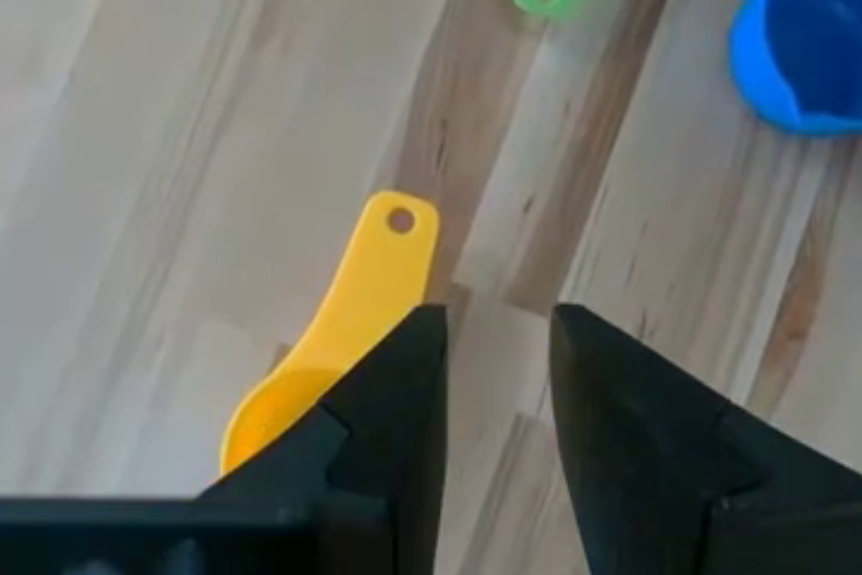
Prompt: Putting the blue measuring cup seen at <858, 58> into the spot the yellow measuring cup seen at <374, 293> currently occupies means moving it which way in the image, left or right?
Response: left

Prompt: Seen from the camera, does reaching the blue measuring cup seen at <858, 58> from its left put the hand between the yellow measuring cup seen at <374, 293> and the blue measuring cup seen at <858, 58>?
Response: yes

